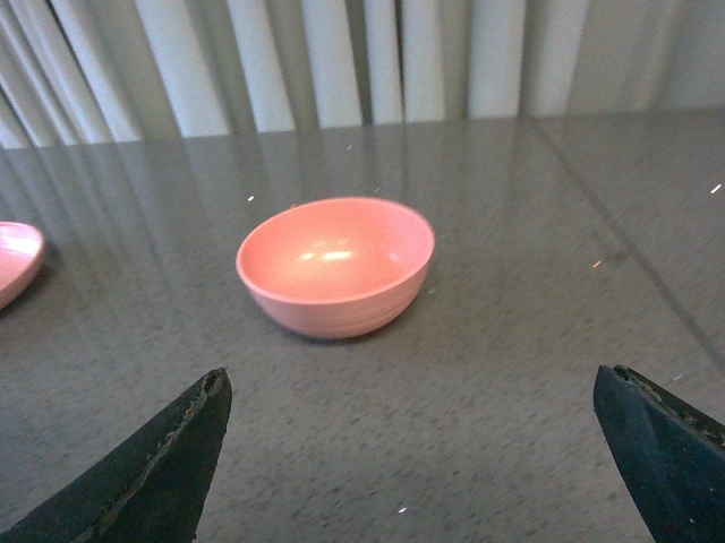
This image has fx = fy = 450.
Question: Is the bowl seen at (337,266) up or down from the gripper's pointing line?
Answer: Down

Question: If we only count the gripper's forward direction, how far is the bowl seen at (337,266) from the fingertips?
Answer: 10.1 in

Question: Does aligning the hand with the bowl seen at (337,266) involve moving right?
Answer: No

